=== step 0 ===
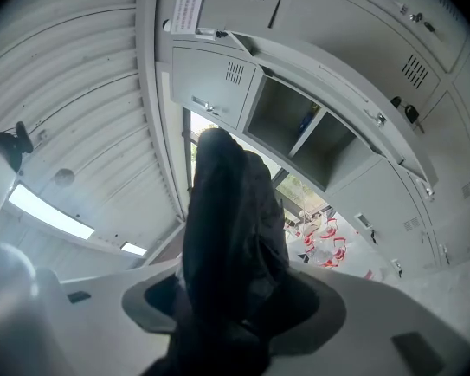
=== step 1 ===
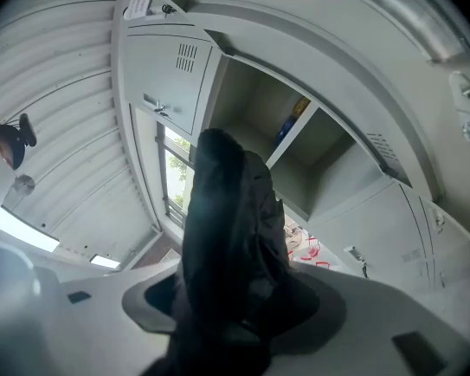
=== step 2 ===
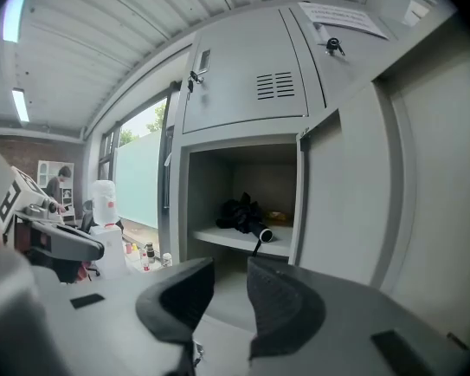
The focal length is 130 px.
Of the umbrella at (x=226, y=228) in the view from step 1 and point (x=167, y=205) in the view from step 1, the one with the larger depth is point (x=167, y=205) in the view from step 1.
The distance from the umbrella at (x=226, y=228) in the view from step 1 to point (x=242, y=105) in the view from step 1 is 0.64 m.
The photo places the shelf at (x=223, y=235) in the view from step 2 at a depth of 0.31 m.
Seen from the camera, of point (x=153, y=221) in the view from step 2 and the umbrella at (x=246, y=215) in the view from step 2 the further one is point (x=153, y=221) in the view from step 2.
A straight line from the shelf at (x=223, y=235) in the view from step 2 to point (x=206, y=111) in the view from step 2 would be 0.29 m long.
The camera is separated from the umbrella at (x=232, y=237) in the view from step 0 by 0.07 m.
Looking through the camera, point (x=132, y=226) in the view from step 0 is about 2.54 m away.
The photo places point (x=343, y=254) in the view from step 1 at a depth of 0.35 m.
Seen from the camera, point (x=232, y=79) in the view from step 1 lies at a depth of 0.33 m.
